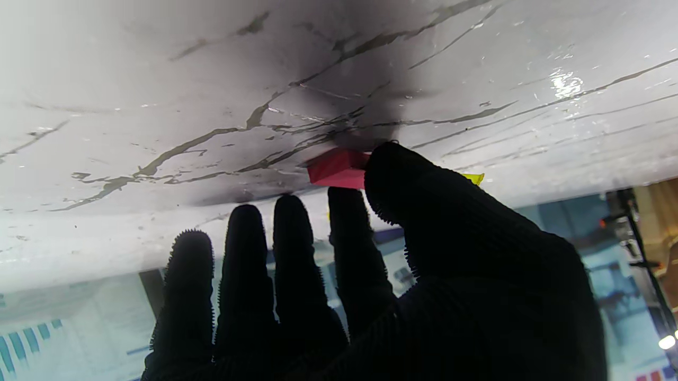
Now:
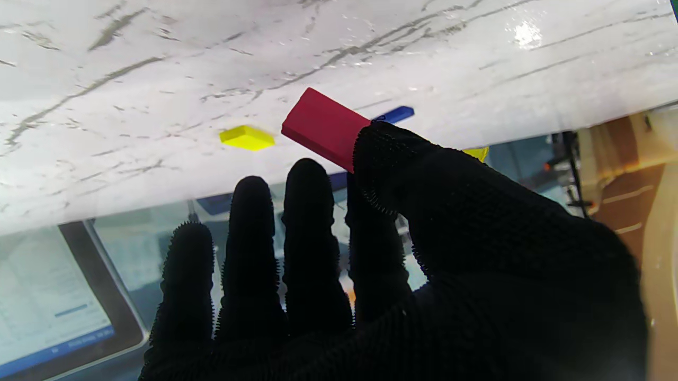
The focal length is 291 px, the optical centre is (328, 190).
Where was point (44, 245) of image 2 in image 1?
[124, 287]
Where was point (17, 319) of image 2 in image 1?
[94, 355]
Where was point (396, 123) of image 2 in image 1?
hidden
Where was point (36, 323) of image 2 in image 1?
[110, 360]
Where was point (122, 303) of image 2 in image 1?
hidden
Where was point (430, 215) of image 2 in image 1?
on the gripper
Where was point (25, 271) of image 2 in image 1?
[106, 309]
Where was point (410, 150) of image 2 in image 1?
on the gripper
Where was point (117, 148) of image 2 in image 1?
hidden
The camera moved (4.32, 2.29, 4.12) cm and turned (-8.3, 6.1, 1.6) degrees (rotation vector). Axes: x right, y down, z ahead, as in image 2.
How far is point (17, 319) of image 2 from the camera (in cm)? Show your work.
In image 1: (94, 355)
Lens distortion: too large to triangulate
Estimated depth ≈ 45.5 cm
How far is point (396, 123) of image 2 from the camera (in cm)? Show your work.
In image 1: hidden, so can't triangulate
Estimated depth ≈ 24.0 cm
